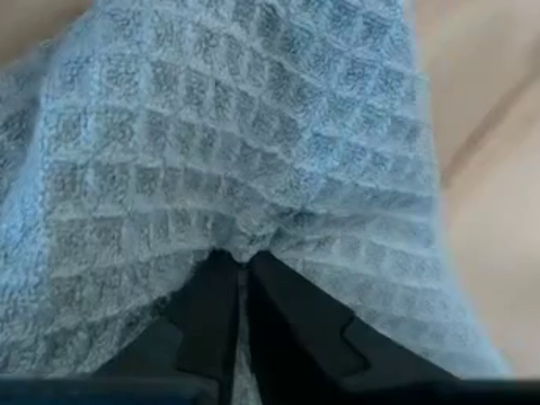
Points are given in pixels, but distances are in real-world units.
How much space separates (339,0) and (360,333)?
6.9 centimetres

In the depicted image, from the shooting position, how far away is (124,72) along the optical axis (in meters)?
0.082

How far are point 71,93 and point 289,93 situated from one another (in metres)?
0.046

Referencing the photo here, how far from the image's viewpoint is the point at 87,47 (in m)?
0.080

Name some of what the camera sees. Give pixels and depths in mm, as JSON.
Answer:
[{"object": "grey-white towel", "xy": [229, 233], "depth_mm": 103}]

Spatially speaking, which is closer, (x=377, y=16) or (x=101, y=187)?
(x=101, y=187)

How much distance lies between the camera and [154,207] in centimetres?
8.9

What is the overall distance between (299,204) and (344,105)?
0.92 inches

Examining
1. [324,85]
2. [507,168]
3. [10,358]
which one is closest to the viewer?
[10,358]

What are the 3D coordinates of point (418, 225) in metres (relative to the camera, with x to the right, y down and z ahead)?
(0.035, 0.005, 0.128)

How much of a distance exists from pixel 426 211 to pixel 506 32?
7.7 cm

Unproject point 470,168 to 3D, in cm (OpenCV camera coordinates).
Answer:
(6.0, -1.1, 16.5)

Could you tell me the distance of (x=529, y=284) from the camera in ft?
0.635

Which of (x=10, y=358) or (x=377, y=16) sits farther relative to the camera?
(x=377, y=16)

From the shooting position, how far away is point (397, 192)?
122 millimetres

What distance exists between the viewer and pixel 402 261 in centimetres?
12.5

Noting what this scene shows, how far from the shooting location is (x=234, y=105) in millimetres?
98

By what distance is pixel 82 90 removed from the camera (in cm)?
7.8
